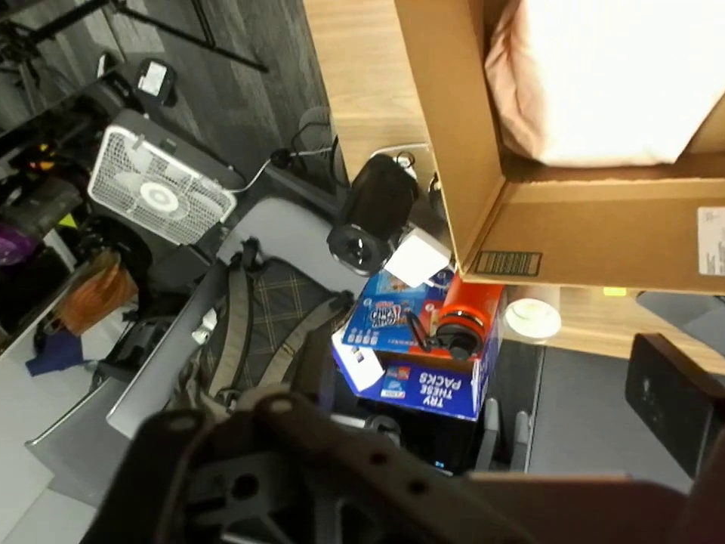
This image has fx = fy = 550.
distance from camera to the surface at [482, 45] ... 0.7 metres.
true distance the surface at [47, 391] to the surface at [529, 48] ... 3.4 metres.
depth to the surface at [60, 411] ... 3.3 metres.
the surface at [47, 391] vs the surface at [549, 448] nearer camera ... The surface at [549, 448].
